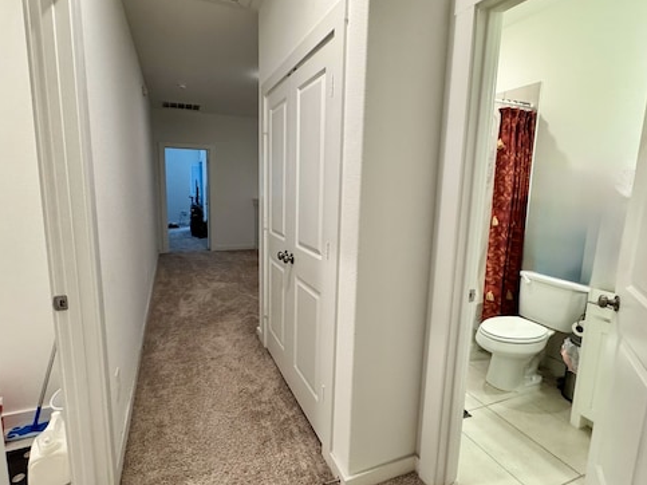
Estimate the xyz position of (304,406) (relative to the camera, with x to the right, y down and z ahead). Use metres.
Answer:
(-0.11, 0.91, 1.95)

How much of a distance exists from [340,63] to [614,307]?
1.40m

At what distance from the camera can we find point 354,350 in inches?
54.3

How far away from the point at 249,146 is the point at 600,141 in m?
5.30

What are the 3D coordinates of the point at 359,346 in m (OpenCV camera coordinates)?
(0.14, 0.41, 1.38)

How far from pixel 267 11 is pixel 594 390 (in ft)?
9.58

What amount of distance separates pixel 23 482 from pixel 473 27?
252 cm

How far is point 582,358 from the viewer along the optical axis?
1.86 m

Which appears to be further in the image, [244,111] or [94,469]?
[244,111]

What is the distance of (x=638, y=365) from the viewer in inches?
44.2

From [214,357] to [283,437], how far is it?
99cm

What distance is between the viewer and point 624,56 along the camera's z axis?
1.99 m

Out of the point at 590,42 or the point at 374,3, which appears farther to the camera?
the point at 590,42

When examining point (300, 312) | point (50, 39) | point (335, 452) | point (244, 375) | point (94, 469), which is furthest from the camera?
point (244, 375)

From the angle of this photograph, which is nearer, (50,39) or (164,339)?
(50,39)

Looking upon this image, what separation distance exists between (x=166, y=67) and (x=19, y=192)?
8.82ft

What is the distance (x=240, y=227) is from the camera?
6490mm

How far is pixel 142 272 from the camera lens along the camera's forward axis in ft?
10.4

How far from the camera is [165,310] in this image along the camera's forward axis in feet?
11.3

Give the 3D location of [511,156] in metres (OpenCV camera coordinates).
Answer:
(1.29, -0.60, 2.43)

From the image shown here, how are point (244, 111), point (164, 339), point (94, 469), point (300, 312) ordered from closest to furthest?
1. point (94, 469)
2. point (300, 312)
3. point (164, 339)
4. point (244, 111)

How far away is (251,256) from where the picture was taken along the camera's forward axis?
19.3ft

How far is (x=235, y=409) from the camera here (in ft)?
6.51
